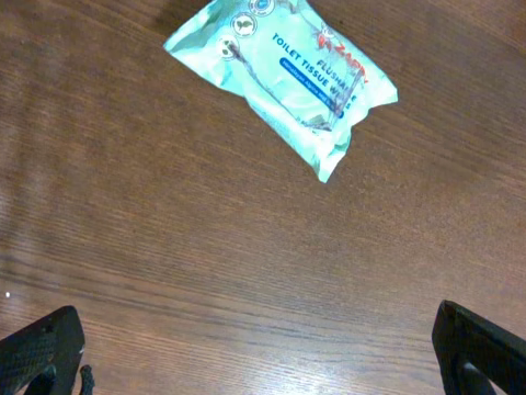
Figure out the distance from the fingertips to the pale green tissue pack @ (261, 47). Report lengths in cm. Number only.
15.4
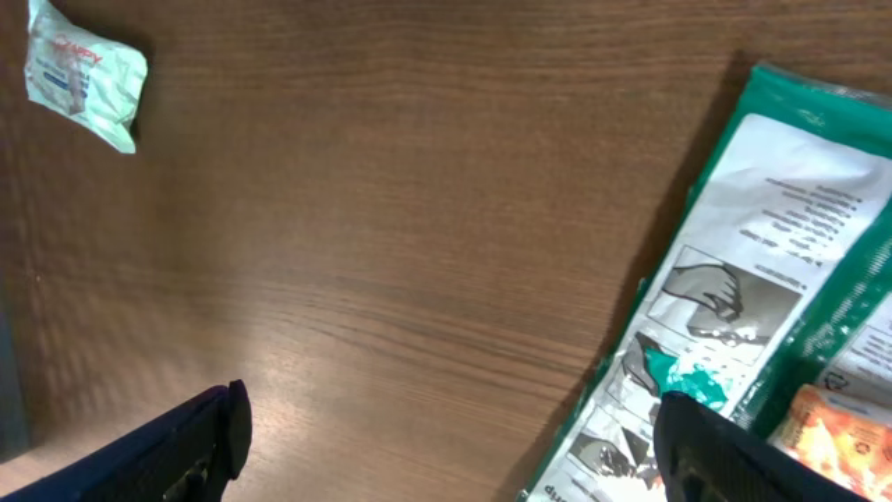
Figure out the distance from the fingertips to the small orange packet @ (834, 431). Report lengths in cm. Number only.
19.0
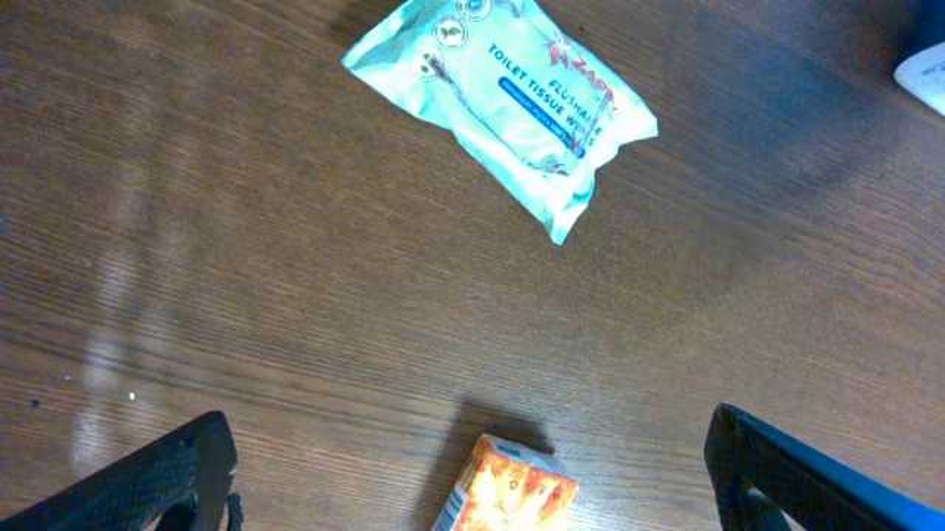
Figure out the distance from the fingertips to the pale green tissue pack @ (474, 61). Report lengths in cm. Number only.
15.5
